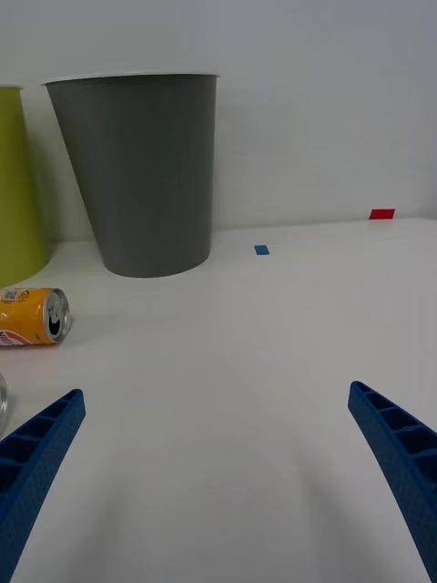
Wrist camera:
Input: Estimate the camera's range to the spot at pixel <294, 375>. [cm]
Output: 29.2
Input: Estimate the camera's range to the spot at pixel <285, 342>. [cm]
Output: 33.3
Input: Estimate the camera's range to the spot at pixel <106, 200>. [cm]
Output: 41.6
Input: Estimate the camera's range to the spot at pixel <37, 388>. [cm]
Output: 29.1
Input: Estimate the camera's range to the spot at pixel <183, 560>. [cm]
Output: 17.7
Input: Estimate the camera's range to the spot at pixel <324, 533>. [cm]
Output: 18.5
